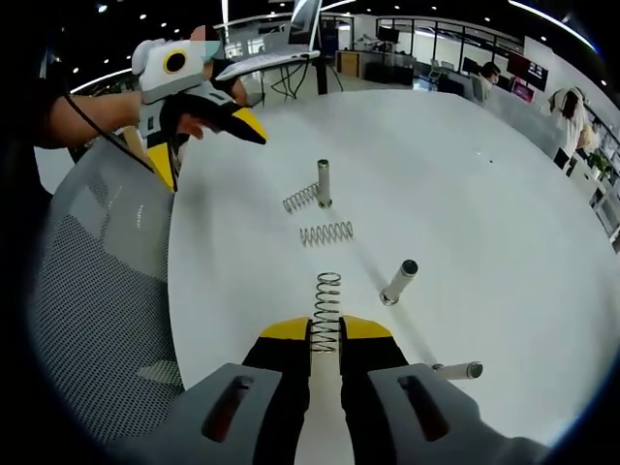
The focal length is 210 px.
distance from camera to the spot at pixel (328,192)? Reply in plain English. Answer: The camera sees the spot at pixel (328,192) at a depth of 22.5 centimeters.
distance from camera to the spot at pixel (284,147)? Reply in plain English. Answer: The camera sees the spot at pixel (284,147) at a depth of 33.5 centimeters.
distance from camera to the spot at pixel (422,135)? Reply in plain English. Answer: The camera sees the spot at pixel (422,135) at a depth of 35.9 centimeters.
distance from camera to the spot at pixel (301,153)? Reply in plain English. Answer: The camera sees the spot at pixel (301,153) at a depth of 31.9 centimeters.
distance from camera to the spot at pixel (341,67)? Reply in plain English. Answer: The camera sees the spot at pixel (341,67) at a depth of 370.3 centimeters.
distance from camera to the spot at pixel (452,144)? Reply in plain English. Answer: The camera sees the spot at pixel (452,144) at a depth of 33.9 centimeters.
